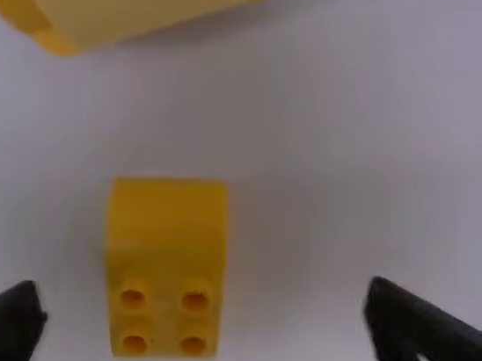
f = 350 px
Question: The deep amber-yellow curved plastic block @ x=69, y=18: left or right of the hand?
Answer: left

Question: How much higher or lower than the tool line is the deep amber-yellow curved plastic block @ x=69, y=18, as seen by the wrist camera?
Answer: up by 7.1 cm

